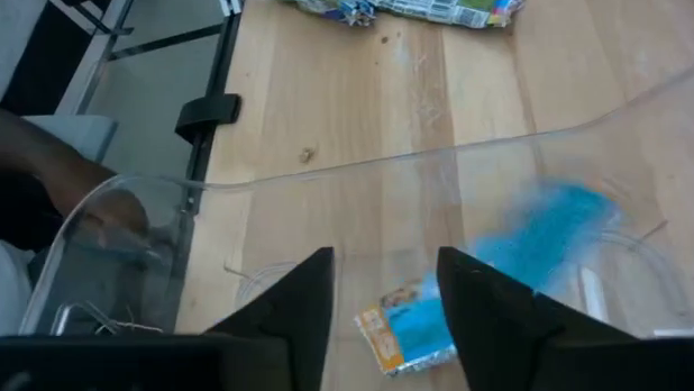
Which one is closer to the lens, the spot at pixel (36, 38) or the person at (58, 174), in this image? the person at (58, 174)
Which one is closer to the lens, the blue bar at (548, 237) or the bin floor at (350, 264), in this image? the blue bar
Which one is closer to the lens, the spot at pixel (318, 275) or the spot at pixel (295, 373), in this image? the spot at pixel (295, 373)
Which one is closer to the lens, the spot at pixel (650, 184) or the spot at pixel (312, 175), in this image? the spot at pixel (650, 184)
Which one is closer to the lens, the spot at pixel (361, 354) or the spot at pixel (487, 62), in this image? the spot at pixel (361, 354)
